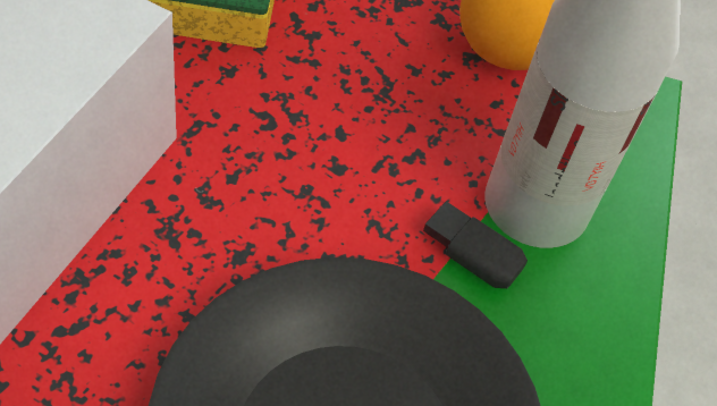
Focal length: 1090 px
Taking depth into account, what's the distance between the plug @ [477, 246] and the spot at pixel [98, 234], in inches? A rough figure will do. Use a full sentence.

The actual distance between the plug @ [477, 246] and the spot at pixel [98, 234] is close to 8 in.

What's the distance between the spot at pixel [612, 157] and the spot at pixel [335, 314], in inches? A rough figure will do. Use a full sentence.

From the spot at pixel [612, 157] to the spot at pixel [335, 314] it is 6 in.

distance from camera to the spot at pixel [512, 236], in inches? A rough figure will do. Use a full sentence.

The spot at pixel [512, 236] lies at roughly 23 in from the camera.

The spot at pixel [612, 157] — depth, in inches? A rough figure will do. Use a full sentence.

From where the picture was taken, the spot at pixel [612, 157] is about 21 in away.

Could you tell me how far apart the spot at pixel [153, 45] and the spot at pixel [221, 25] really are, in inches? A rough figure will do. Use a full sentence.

distance from the spot at pixel [153, 45] to the spot at pixel [221, 25] is roughly 5 in

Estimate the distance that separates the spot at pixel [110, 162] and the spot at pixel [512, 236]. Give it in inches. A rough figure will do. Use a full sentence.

The spot at pixel [110, 162] and the spot at pixel [512, 236] are 8 in apart.

